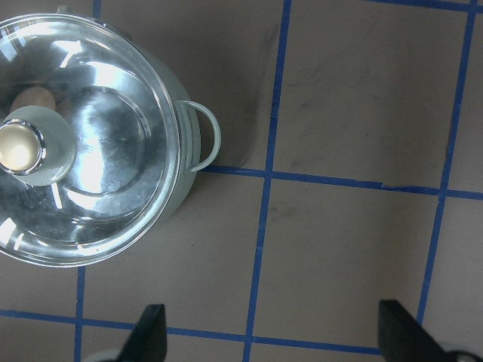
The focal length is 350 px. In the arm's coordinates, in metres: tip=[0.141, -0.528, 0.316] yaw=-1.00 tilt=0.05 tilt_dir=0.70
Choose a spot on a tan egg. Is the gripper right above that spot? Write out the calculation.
Tan egg: pixel (34, 96)
Going straight down, the gripper lands at: (254, 209)
Offset right in the picture ≈ -0.241 m
Offset up in the picture ≈ 0.141 m
Picture right, in the arm's axes = (cos(yaw), sin(yaw)) = (cos(-1.00), sin(-1.00)) = (0.540, -0.841)
Picture up, in the arm's axes = (-sin(yaw), cos(yaw)) = (0.841, 0.540)
Move = offset right × picture right + offset up × picture up = -0.241 × (0.540, -0.841) + 0.141 × (0.841, 0.540) = (-0.012, 0.279) m
Goal = tip + move = (0.141, -0.528) + (-0.012, 0.279) = (0.129, -0.249) m
Distance to move = √((-0.012)² + 0.279²) = 0.279 m
Lined up (within 0.02 m)? 0.279 ≥ 0.02, so no
